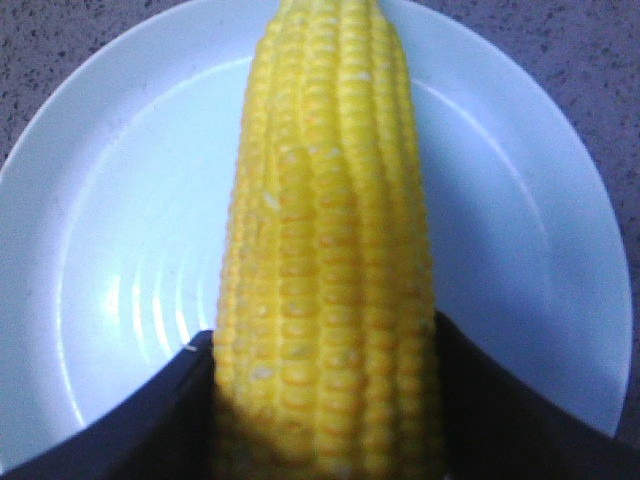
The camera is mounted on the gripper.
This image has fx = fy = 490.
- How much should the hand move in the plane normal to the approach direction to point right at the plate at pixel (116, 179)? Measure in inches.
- 2.7 inches to the left; 1.2 inches up
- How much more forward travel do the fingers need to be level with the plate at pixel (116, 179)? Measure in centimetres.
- approximately 5.7 centimetres
